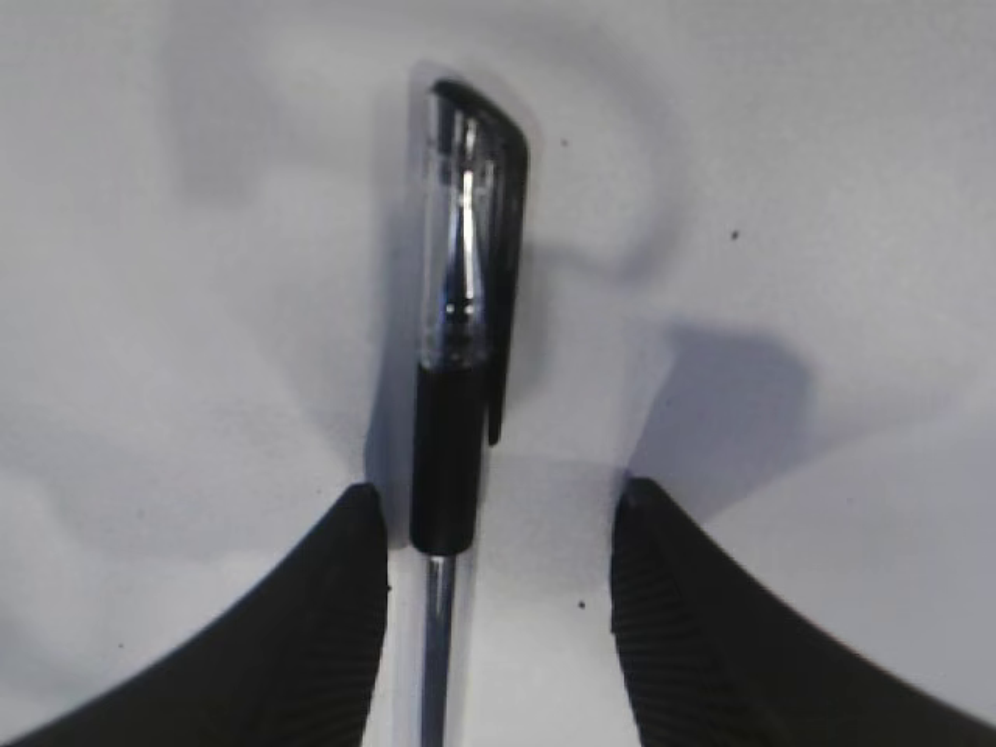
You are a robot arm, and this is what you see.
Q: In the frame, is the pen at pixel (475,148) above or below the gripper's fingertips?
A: above
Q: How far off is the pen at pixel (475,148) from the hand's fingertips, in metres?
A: roughly 0.056 metres
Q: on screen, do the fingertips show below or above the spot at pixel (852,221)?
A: below
